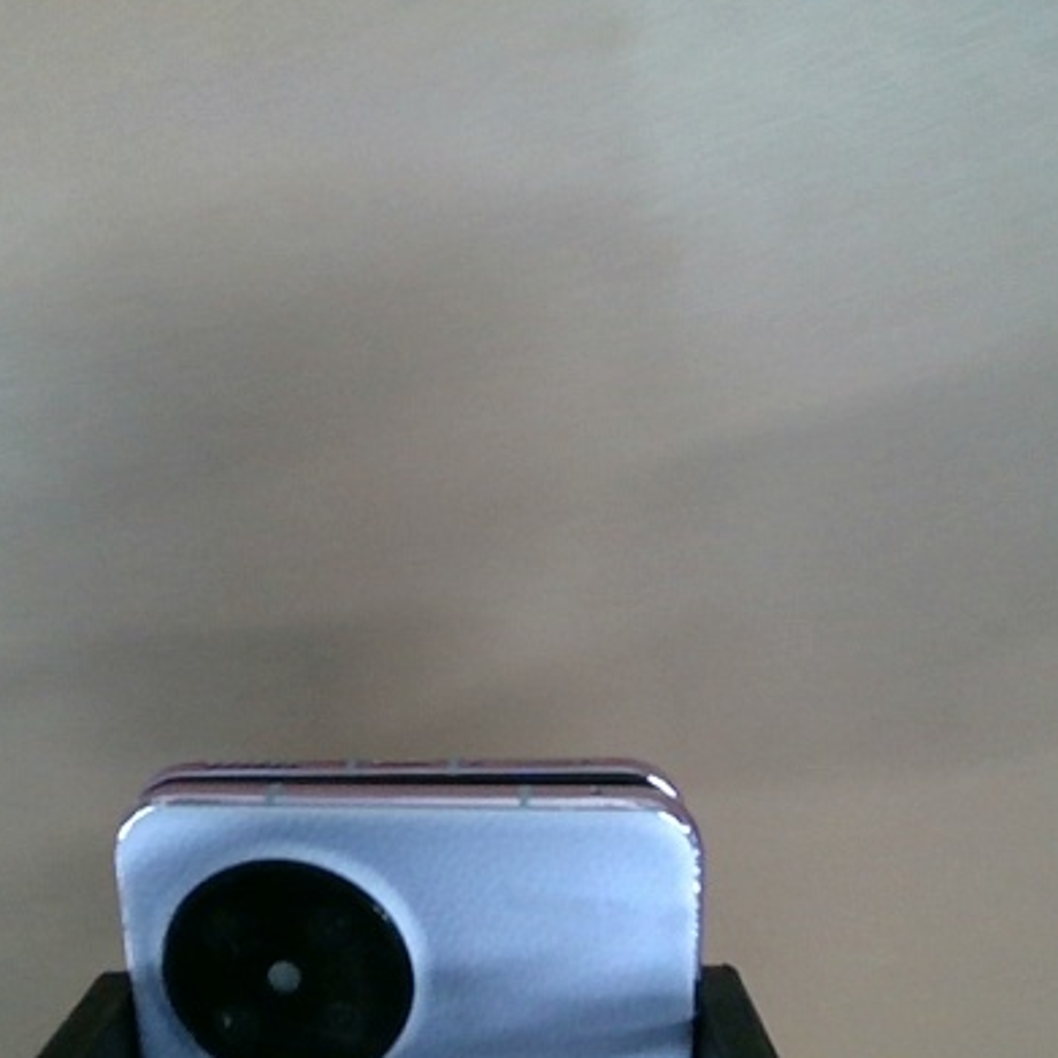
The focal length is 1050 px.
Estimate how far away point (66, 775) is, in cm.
28.4
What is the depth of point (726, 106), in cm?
21.9
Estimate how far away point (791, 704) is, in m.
0.27
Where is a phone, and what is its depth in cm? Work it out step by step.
Location: (418, 975)
Edges: (136, 1010), (694, 1010)
Size in pixels = 694 - 136 = 558 px
True size ~ 7.4 cm
Depth = focal length * true size / size in pixels = 1050 * 7.4 / 558 = 13.9 cm
